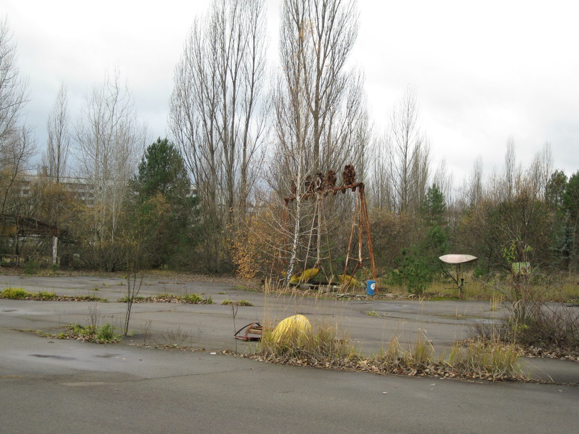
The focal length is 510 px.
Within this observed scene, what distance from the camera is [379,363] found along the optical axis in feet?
24.6

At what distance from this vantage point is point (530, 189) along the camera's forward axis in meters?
26.2

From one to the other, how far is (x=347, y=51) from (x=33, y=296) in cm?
1930

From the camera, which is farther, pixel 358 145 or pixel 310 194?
pixel 358 145

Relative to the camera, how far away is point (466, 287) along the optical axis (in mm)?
21078

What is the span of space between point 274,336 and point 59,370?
3.13 metres

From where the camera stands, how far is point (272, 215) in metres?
21.4

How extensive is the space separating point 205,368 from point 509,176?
1064 inches

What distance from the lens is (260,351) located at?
26.7 feet

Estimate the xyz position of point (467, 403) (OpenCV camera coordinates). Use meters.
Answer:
(2.03, 2.13, 5.80)

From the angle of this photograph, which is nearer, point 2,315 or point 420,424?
point 420,424

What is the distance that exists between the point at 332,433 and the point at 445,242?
24.4m

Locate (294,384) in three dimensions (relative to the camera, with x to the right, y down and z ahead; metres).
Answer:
(0.06, 2.15, 6.50)

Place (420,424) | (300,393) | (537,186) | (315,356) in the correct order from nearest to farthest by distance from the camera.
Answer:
(420,424), (300,393), (315,356), (537,186)

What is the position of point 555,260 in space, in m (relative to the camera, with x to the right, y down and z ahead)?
(14.73, 2.39, 28.08)

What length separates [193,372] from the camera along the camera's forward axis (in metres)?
6.94

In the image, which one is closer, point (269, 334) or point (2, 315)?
point (269, 334)

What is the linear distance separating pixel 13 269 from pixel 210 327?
864 inches

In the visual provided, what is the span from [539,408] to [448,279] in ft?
61.4

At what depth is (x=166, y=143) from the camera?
130 feet

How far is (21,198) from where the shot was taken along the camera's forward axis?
115 feet

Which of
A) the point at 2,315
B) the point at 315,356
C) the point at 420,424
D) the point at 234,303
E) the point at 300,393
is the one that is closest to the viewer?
the point at 420,424

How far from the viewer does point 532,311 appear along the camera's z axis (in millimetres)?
9055
